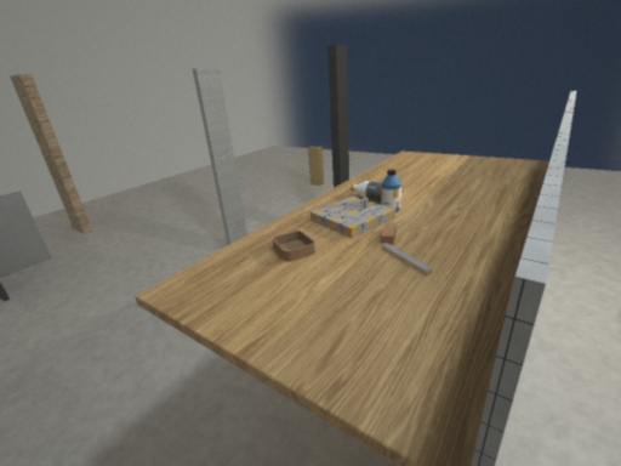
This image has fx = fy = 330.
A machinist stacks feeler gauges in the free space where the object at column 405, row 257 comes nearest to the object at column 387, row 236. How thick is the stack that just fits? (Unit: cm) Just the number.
2.3

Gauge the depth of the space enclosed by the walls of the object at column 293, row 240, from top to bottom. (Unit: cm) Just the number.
2.9

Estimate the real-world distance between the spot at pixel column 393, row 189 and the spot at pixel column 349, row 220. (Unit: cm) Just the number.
20.2

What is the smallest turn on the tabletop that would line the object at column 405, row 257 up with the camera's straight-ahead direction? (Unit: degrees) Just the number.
26

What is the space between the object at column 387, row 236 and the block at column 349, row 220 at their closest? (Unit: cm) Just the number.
3.1

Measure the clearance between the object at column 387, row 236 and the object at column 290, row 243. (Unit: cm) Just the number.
19.3

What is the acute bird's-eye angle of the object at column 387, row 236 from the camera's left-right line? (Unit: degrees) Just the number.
72

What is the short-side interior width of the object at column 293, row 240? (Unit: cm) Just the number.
8.8

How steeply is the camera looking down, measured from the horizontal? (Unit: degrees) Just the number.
25

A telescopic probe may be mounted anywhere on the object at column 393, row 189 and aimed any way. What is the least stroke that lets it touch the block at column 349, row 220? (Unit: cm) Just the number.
1.6

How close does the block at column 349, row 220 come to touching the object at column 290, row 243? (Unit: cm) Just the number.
11.4

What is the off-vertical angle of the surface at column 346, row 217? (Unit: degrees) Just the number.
89

